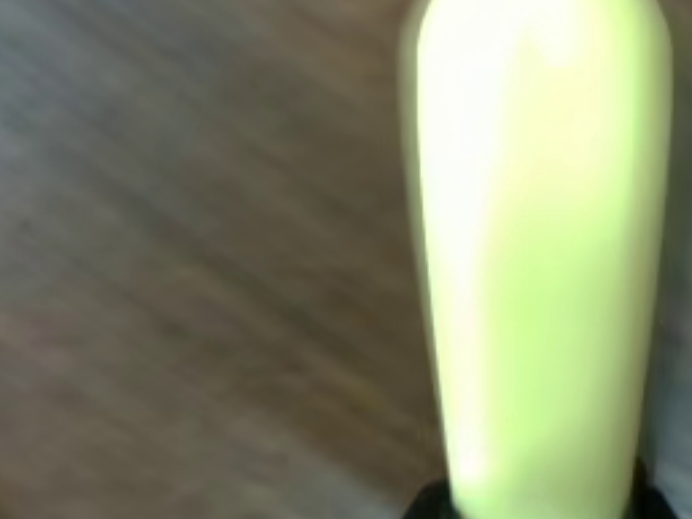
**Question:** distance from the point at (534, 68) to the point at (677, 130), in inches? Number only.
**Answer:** 0.7

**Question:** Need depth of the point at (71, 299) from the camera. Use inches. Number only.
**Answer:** 3.8

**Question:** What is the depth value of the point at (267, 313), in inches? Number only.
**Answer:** 3.6

